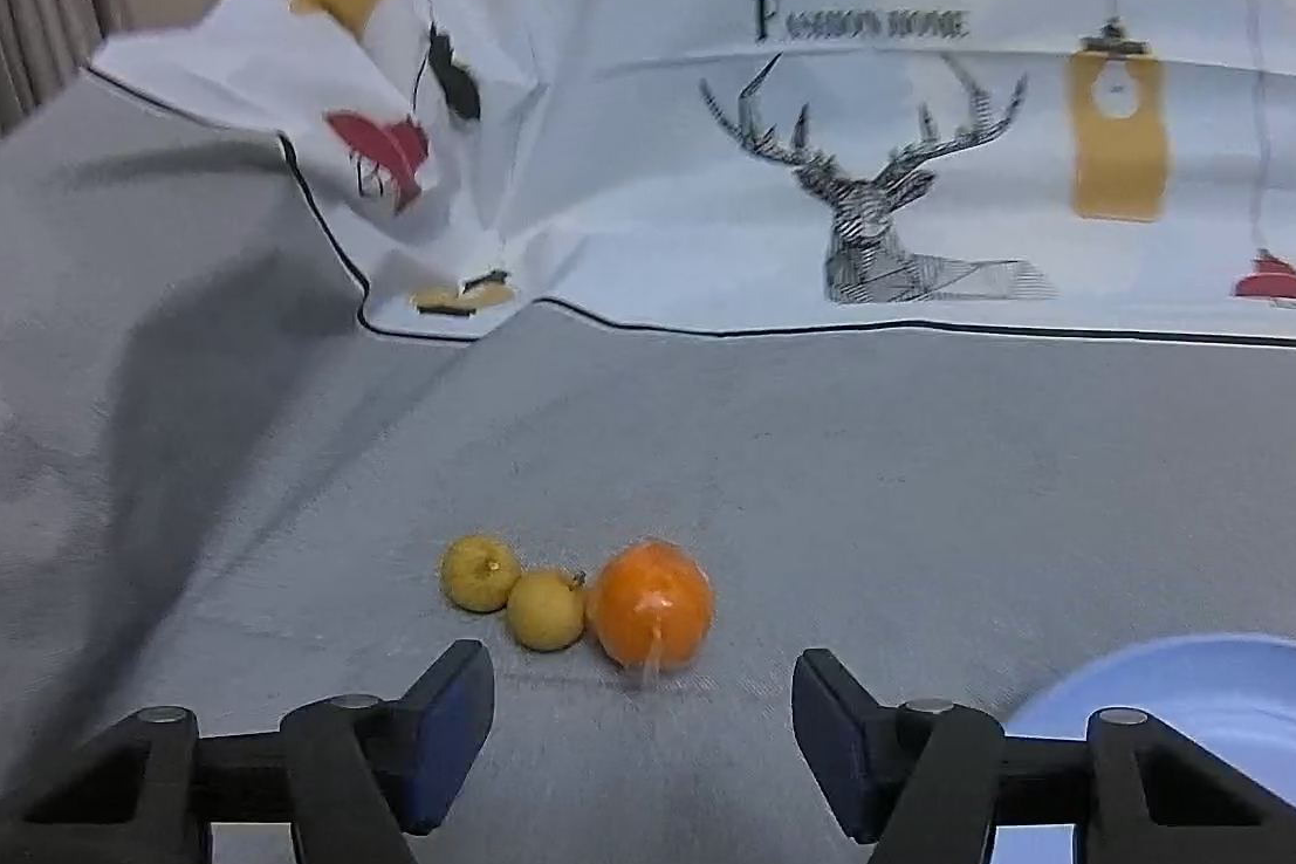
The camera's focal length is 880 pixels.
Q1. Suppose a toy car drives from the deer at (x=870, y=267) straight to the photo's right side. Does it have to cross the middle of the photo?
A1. no

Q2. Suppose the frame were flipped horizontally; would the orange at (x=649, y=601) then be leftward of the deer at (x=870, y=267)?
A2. no

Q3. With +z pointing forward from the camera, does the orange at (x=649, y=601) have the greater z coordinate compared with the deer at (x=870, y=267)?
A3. no

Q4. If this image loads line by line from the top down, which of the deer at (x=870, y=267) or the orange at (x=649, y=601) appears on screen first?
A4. the deer

